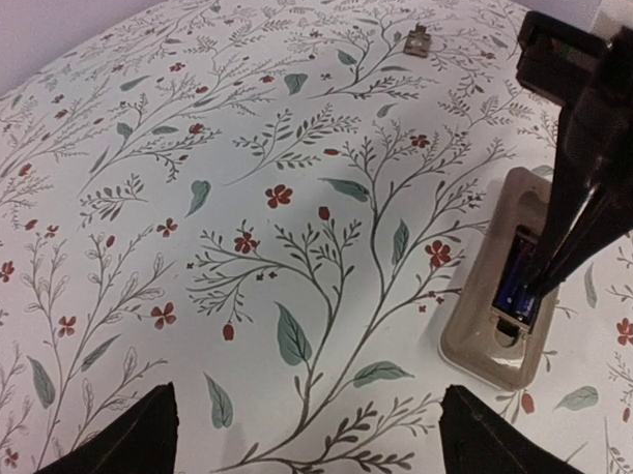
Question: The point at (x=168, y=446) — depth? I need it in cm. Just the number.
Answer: 8.4

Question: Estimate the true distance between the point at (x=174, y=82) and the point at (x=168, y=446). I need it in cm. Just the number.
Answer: 29.3

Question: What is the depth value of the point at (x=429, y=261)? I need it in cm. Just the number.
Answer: 17.9

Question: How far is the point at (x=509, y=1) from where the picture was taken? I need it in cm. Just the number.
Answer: 42.2

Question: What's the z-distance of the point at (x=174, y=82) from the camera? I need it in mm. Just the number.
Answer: 280

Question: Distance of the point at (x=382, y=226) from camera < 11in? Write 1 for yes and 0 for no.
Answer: 1

